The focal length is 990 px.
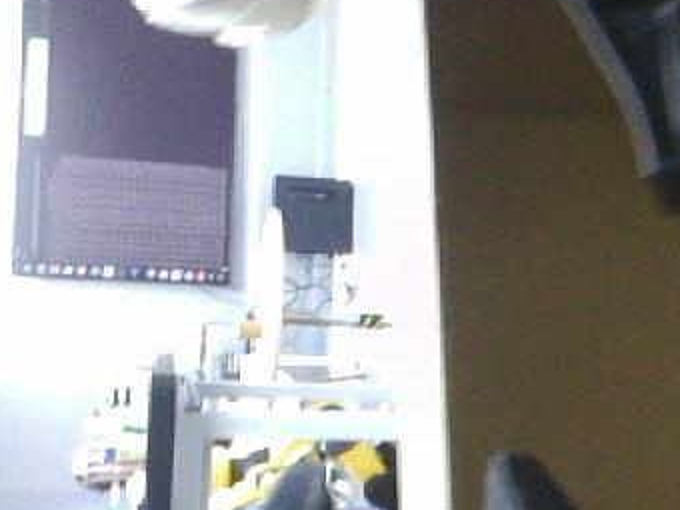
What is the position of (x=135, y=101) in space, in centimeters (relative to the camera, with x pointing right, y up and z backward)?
(-90.1, 68.1, -445.9)

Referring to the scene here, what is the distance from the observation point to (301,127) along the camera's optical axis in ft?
15.056

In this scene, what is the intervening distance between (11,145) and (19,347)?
904 millimetres

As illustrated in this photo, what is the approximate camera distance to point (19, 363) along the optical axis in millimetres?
4553

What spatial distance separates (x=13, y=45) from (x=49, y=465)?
1.893m

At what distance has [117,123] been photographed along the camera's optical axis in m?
4.448

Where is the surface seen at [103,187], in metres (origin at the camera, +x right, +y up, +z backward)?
(-1.038, 0.299, -4.441)

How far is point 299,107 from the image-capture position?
459.2 cm

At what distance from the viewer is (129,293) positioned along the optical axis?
4582mm

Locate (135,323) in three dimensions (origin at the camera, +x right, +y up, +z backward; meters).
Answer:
(-0.933, -0.313, -4.587)

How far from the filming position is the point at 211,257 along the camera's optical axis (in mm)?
4494

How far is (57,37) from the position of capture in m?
4.430

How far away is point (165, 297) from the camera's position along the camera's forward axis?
4.594 meters

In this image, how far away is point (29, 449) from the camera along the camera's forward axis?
456.7cm
